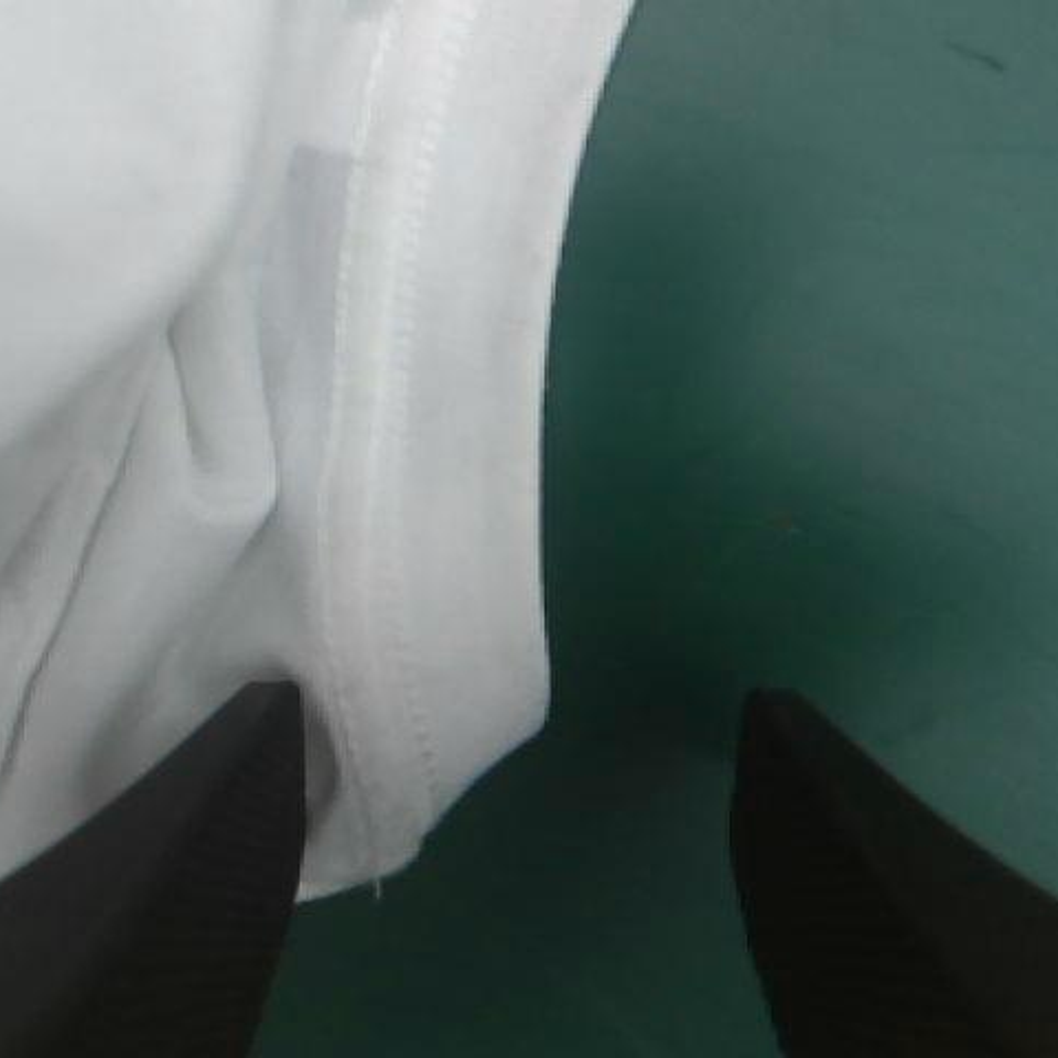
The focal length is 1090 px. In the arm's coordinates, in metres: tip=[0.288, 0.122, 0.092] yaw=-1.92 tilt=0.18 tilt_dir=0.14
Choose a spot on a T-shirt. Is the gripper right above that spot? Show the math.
T-shirt: pixel (179, 281)
Spot straight below the gripper: (525, 723)
Error right in the picture: about -0.030 m
Error up in the picture: about 0.053 m
Picture right, in the arm's axes = (cos(yaw), sin(yaw)) = (cos(-1.92), sin(-1.92)) = (-0.342, -0.940)
Picture up, in the arm's axes = (-sin(yaw), cos(yaw)) = (0.940, -0.342)
Move = error right * picture right + error up * picture up = -0.030 * (-0.342, -0.940) + 0.053 * (0.940, -0.342) = (0.060, 0.010) m
Target = tip + move = (0.288, 0.122) + (0.060, 0.010) = (0.348, 0.132) m
Distance to move = sqrt(0.060^2 + 0.010^2) = 0.061 m
Lined up (within 0.02 m)? 0.061 >= 0.02, so no
